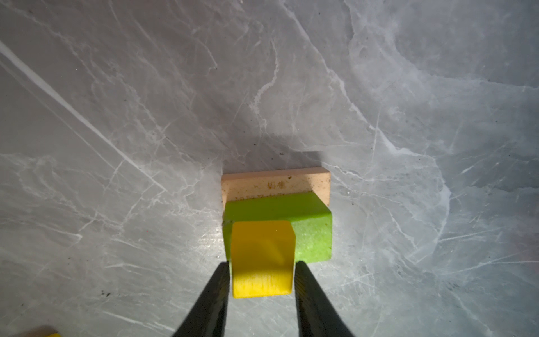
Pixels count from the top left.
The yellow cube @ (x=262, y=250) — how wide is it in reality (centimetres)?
Around 2.9 centimetres across.
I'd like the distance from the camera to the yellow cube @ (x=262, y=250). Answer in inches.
Its depth is about 3.4 inches.
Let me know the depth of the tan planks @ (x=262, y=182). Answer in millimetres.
Close to 126 millimetres.
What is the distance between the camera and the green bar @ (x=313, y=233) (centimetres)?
Roughly 10.5 centimetres from the viewpoint.
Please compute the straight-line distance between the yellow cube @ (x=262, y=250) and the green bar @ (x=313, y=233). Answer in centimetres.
They're about 3.4 centimetres apart.
